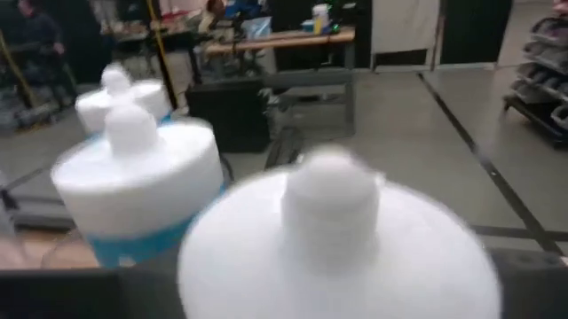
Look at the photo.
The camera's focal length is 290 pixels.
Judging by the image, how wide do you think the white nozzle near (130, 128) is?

1.5 cm, roughly.

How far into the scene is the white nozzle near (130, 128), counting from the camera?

Close to 8.8 cm.

